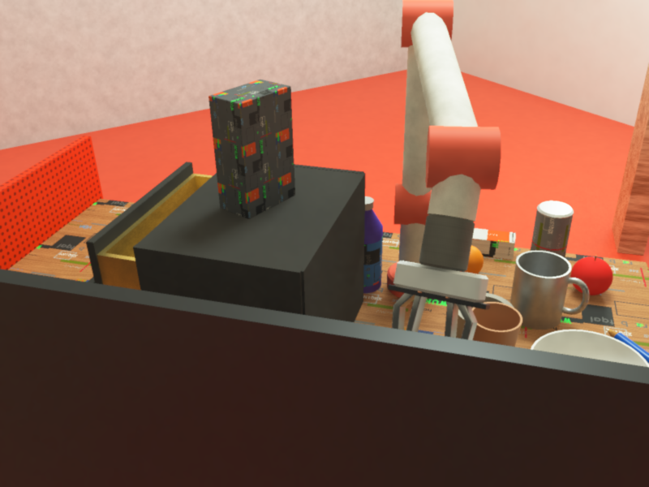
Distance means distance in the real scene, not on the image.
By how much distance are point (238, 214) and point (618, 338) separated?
2.106ft

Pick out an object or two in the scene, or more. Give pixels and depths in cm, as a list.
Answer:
- box (253,146): 90.2 cm
- can (552,227): 123.3 cm
- mug (543,291): 108.4 cm

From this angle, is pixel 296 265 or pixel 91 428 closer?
pixel 91 428

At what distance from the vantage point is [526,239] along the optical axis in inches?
111.76

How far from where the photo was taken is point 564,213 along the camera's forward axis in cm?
122.5

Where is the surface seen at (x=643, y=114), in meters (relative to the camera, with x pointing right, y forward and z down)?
(1.218, 2.529, -0.490)

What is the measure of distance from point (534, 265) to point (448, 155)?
502mm

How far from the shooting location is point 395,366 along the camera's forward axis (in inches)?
21.41

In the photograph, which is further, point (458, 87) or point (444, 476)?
point (458, 87)

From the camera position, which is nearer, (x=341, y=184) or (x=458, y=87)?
(x=458, y=87)

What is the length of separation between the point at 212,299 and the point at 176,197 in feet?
0.941

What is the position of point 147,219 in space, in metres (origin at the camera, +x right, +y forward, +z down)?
(-0.274, 1.024, -0.037)

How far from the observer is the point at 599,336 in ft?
3.320

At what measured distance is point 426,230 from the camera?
762mm

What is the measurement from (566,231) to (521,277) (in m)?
0.205

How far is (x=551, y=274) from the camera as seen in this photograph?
3.787 feet

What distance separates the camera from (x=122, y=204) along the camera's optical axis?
1.569 m

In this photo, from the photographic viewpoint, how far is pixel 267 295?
2.780 feet
